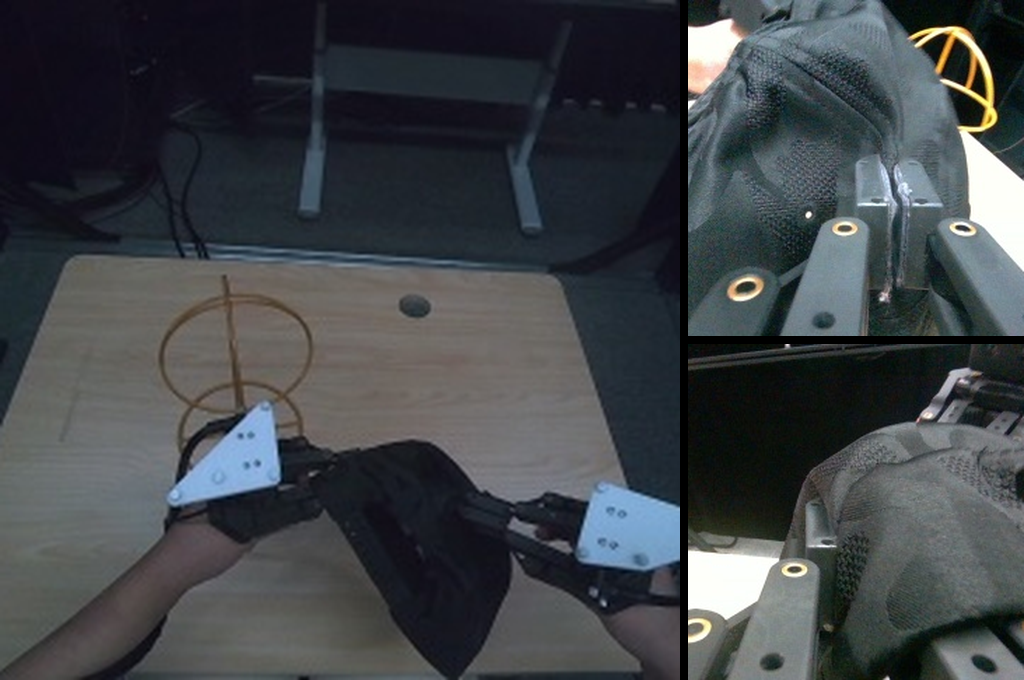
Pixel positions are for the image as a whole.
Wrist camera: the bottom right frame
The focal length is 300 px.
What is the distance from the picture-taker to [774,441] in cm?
119.9

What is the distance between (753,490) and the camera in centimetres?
132.7

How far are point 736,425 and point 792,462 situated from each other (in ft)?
0.91

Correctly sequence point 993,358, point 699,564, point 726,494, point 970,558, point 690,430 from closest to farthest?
point 970,558 < point 993,358 < point 699,564 < point 690,430 < point 726,494

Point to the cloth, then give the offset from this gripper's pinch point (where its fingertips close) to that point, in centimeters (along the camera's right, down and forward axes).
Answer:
(943, 526), offset (2.9, -0.4, -4.0)

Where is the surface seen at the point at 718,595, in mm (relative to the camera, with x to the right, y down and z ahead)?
(-220, 134, 457)

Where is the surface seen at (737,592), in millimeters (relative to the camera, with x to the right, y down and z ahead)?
(-190, 129, 464)

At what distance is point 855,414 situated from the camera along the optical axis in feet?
3.59

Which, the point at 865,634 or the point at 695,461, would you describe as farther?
the point at 695,461

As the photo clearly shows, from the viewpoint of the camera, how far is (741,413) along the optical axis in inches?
45.89

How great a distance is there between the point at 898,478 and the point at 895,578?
0.03 m

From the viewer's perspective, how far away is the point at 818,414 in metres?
1.12

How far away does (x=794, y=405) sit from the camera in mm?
1114

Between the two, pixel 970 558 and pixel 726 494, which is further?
pixel 726 494

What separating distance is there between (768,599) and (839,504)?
0.125 feet

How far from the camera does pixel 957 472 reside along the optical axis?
0.284ft

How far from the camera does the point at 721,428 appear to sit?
47.75 inches

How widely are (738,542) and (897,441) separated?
1.79 meters
